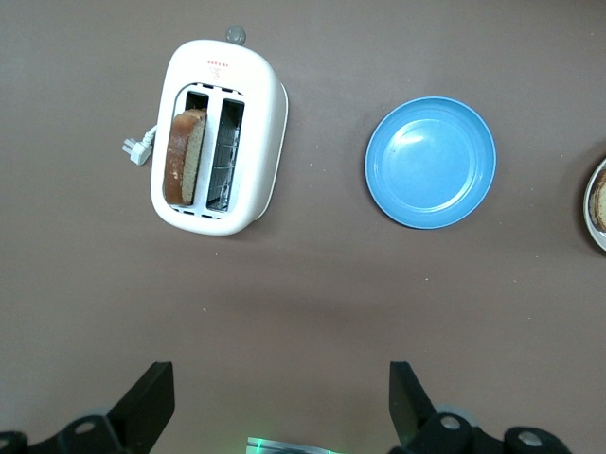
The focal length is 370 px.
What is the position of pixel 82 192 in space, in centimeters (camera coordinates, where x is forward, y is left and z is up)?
(59.3, 36.3, 6.3)

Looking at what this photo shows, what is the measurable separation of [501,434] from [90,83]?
0.92m

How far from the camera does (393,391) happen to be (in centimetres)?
14.1

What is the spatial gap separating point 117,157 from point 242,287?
289 millimetres

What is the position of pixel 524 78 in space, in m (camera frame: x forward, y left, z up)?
(0.550, -0.330, 0.232)

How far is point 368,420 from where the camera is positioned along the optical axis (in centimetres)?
65.9

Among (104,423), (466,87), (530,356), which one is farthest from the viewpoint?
(530,356)

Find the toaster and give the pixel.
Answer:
(222, 137)

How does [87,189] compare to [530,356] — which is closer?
[87,189]

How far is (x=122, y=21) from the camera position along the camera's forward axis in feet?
1.79

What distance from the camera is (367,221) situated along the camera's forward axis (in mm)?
593

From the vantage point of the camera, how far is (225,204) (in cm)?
45.4

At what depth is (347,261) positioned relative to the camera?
0.61 metres

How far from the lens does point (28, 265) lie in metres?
0.62

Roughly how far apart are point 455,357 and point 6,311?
78.7cm

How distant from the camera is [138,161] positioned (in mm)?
563

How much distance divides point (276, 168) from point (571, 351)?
59.1 centimetres
